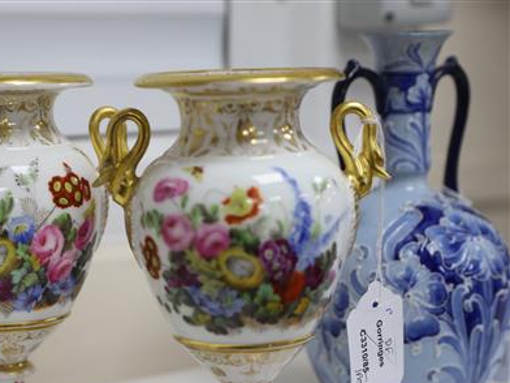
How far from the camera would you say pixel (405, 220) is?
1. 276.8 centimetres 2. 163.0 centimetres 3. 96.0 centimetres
3
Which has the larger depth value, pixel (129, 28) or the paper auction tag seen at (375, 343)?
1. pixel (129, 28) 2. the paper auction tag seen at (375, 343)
1
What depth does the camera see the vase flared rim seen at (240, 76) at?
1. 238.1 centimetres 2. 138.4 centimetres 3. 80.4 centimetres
3
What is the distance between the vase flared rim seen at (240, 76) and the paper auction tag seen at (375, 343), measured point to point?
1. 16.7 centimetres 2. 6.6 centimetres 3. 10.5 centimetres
1
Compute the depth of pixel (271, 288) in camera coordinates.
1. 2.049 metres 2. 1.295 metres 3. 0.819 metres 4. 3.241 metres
3
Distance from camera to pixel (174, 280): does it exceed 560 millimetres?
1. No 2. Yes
2
